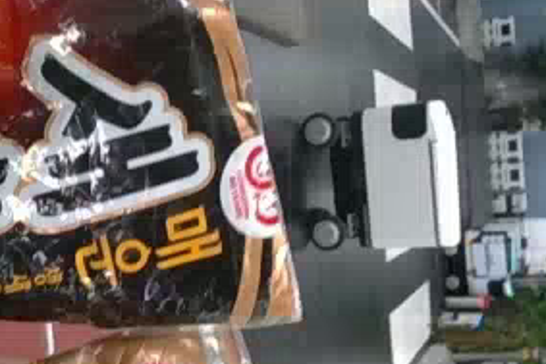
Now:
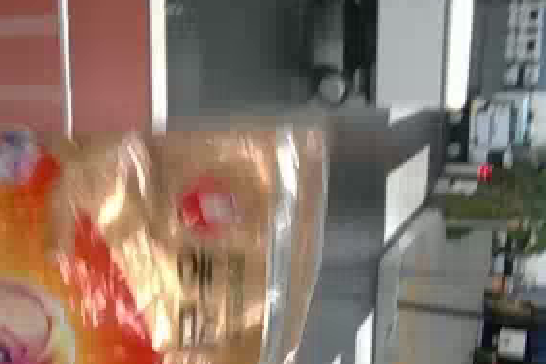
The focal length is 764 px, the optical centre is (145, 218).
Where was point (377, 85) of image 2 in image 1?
[370, 226]
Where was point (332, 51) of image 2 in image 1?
[323, 196]
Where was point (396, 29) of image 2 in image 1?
[383, 172]
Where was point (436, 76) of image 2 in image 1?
[428, 212]
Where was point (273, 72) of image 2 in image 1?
hidden
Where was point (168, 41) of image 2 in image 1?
hidden
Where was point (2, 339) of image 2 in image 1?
moved
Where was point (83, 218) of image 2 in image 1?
moved
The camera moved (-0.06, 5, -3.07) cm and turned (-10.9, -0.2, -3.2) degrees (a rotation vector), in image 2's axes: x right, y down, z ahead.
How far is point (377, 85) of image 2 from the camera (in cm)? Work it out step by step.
In image 1: (370, 226)
Lens distortion: small
With the camera's turn undone = (370, 226) rotated by (10.9, 0.2, 3.2) degrees = (380, 92)
Disparity in y = 92 - 85 = 7 px, too small to triangulate
Depth ~ 389.0 cm
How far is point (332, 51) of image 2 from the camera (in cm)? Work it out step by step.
In image 1: (323, 196)
Lens distortion: small
With the camera's turn undone = (323, 196) rotated by (10.9, 0.2, 3.2) degrees = (335, 58)
Disparity in y = 58 - 51 = 7 px, too small to triangulate
Depth ~ 407.9 cm
